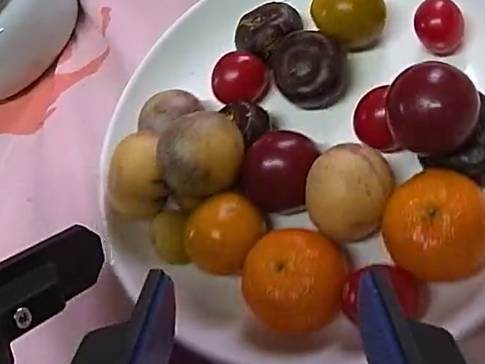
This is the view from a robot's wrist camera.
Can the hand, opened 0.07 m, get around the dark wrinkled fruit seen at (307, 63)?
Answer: yes
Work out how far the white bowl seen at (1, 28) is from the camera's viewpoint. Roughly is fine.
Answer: approx. 0.37 m
